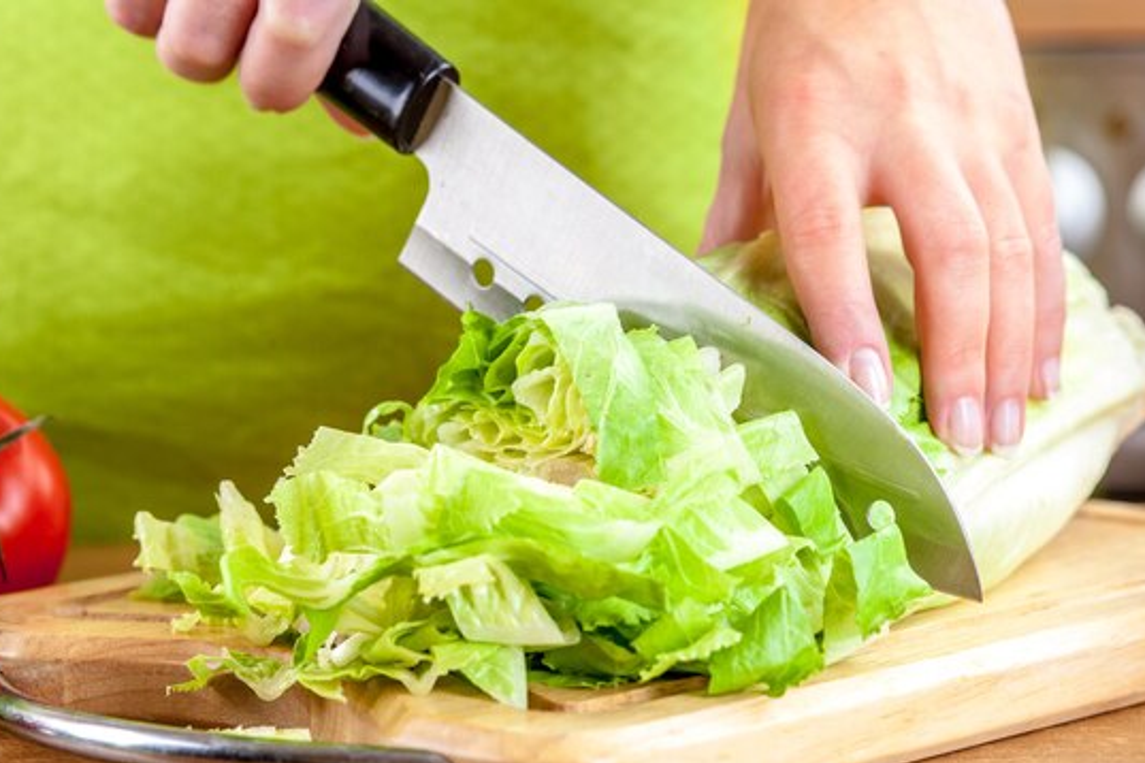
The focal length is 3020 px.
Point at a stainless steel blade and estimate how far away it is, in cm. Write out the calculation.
Pixel: (670, 295)
Edge pixels: (418, 150), (977, 580)
Apparent span = √((977 − 418)² + (580 − 150)²) = 705 px
Actual span ≈ 18.3 cm
Depth = focal length × actual span ÷ apparent span = 3020 × 18.3 ÷ 705 = 78.4 cm
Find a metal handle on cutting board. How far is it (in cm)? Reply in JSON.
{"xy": [199, 744], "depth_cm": 65.1}
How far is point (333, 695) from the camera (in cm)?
69.6
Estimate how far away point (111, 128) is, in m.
1.011
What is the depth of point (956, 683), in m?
0.725
